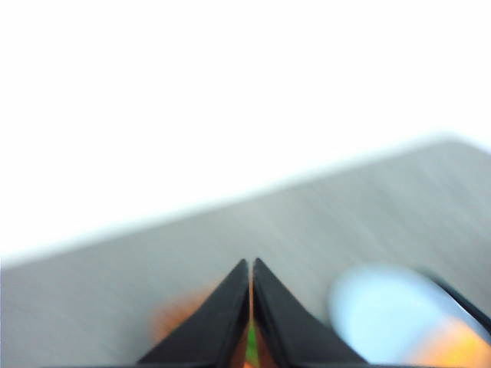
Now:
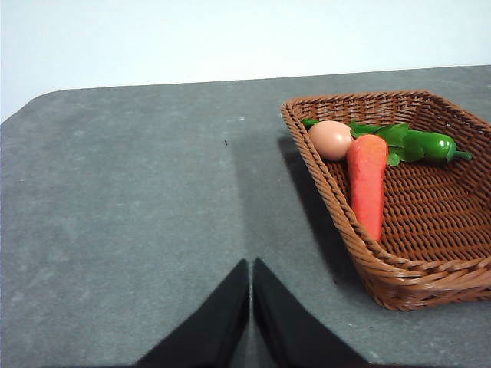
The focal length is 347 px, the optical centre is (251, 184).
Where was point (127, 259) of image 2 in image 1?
out of view
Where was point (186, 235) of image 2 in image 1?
out of view
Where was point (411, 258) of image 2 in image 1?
out of view
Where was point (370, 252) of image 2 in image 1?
out of view
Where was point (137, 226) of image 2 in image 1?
out of view
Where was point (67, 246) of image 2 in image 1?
out of view
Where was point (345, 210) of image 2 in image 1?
out of view
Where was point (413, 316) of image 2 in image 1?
out of view
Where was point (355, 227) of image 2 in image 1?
out of view
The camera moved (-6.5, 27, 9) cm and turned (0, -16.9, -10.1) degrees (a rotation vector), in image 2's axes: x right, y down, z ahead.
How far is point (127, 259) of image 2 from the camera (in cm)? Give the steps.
Match in image 1: out of view, so can't triangulate
Depth ~ 29.6 cm
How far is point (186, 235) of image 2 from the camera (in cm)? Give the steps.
Match in image 1: out of view, so can't triangulate
Depth ~ 32.0 cm
